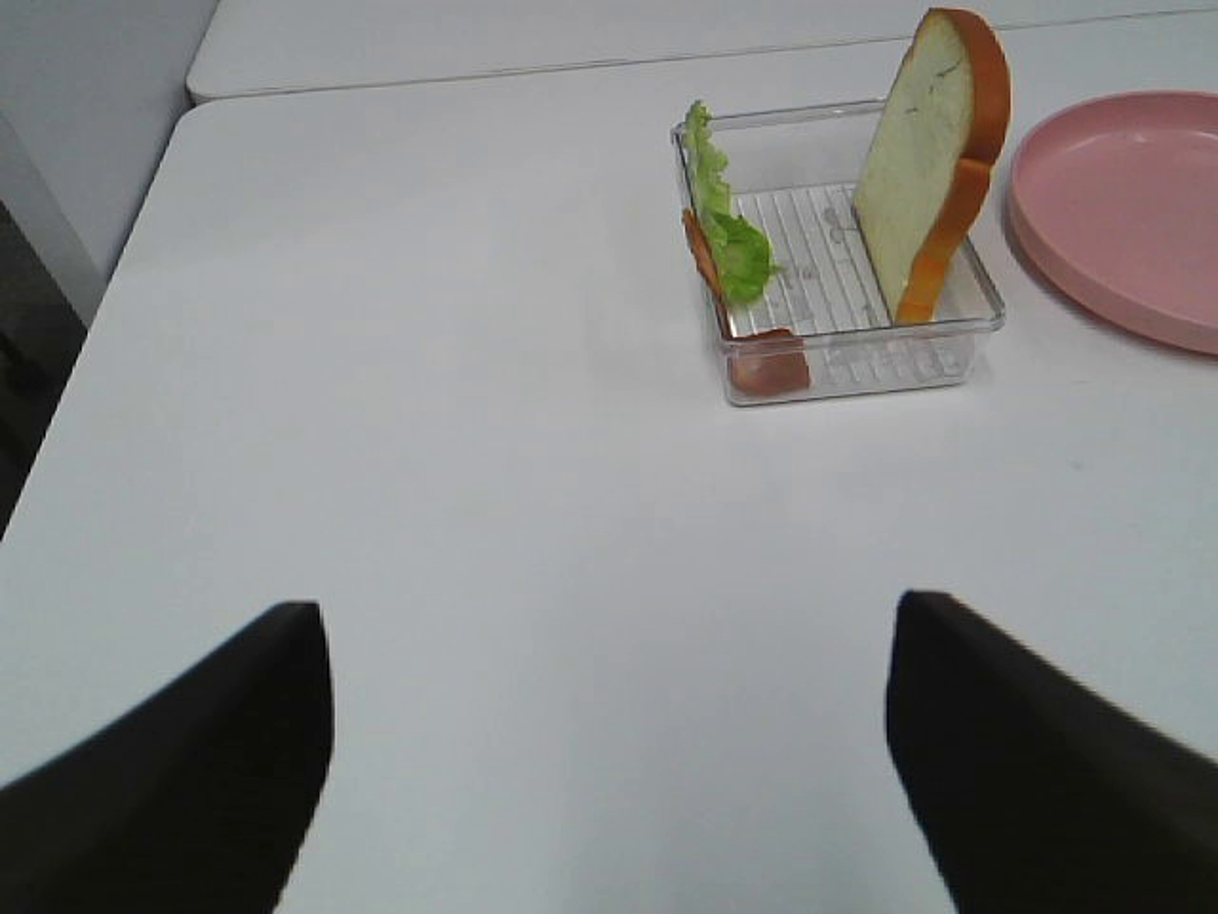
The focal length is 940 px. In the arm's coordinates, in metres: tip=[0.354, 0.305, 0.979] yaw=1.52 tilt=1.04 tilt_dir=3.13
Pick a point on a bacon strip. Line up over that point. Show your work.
Bacon strip: pixel (762, 360)
Where the gripper would land: below the image
Gap right in the image ~ 0.066 m
Gap up in the image ~ 0.252 m
Image right, in the arm's axes = (cos(yaw), sin(yaw)) = (cos(1.52), sin(1.52)) = (0.051, 0.999)
Image up, in the arm's axes = (-sin(yaw), cos(yaw)) = (-0.999, 0.051)
Move = gap right * image right + gap up * image up = 0.066 * (0.051, 0.999) + 0.252 * (-0.999, 0.051) = (-0.248, 0.079) m
Target = tip + move = (0.354, 0.305) + (-0.248, 0.079) = (0.106, 0.384) m
Length of the move = sqrt((-0.248)**2 + 0.079**2) = 0.260 m
Lined up already (within 0.02 m)? 0.260 >= 0.02, so no
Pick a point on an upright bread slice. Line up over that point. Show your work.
Upright bread slice: pixel (927, 160)
Where the gripper would land: below the image
Gap right in the image ~ 0.150 m
Gap up in the image ~ 0.334 m
Image right, in the arm's axes = (cos(yaw), sin(yaw)) = (cos(1.52), sin(1.52)) = (0.051, 0.999)
Image up, in the arm's axes = (-sin(yaw), cos(yaw)) = (-0.999, 0.051)
Move = gap right * image right + gap up * image up = 0.150 * (0.051, 0.999) + 0.334 * (-0.999, 0.051) = (-0.326, 0.167) m
Target = tip + move = (0.354, 0.305) + (-0.326, 0.167) = (0.028, 0.472) m
Length of the move = sqrt((-0.326)**2 + 0.167**2) = 0.366 m
Lined up already (within 0.02 m)? 0.366 >= 0.02, so no
